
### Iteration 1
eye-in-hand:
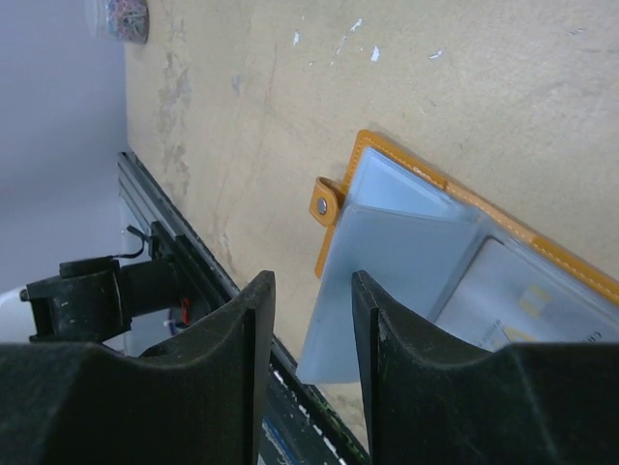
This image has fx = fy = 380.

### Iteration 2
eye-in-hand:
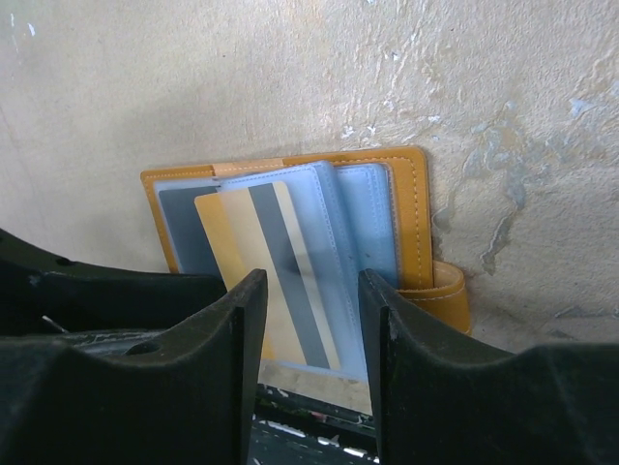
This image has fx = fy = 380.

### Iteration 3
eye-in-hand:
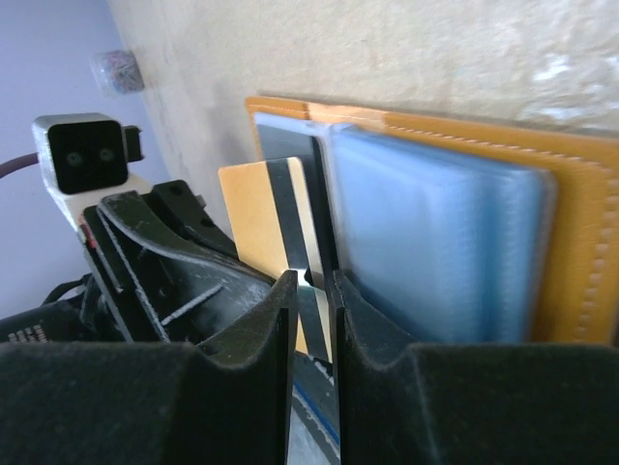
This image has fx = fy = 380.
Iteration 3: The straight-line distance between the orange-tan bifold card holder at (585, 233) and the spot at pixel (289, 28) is 11.3 cm.
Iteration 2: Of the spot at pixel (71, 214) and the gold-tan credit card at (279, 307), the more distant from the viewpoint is the spot at pixel (71, 214).
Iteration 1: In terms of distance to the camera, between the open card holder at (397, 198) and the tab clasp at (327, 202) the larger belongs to the tab clasp.
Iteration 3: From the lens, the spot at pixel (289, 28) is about 13.1 cm away.
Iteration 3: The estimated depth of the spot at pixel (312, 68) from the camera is 12.7 cm.
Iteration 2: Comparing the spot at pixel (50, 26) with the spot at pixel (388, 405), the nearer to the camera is the spot at pixel (388, 405).
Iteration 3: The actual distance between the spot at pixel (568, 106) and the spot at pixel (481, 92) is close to 1.7 cm.
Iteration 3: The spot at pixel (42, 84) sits 57.6 cm from the camera.
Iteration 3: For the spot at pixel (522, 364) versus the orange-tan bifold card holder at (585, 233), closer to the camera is the spot at pixel (522, 364).
